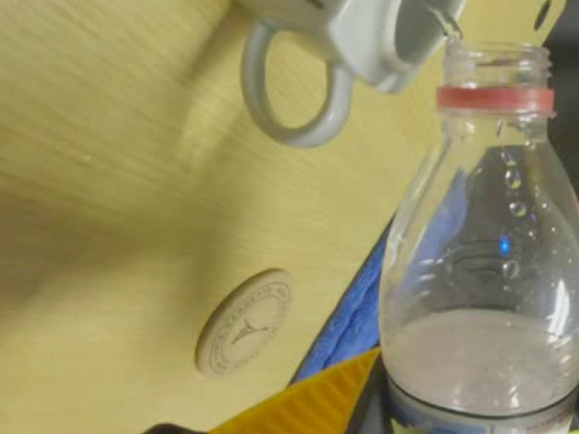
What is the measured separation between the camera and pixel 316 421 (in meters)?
0.105

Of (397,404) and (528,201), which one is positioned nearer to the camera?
(528,201)

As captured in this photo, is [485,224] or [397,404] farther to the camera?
[397,404]

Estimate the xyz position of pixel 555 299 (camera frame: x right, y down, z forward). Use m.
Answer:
(0.058, 0.023, 0.089)

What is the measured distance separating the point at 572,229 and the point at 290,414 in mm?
89

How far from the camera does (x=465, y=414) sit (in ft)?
0.325

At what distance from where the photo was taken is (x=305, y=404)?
0.114m

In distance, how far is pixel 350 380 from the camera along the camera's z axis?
12.3cm

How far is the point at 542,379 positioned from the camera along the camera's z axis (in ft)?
0.300

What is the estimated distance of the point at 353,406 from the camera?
0.364 feet

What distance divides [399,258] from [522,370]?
4.3 centimetres

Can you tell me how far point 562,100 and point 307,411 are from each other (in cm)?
72.6

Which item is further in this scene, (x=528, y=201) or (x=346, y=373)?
(x=346, y=373)

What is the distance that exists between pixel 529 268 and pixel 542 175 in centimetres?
2.5

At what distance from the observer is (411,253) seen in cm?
10.4

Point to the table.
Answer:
[47,101]

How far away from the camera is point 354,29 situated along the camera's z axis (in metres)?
0.080

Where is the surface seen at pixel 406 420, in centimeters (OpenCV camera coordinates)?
(2.6, 6.6, 11.6)
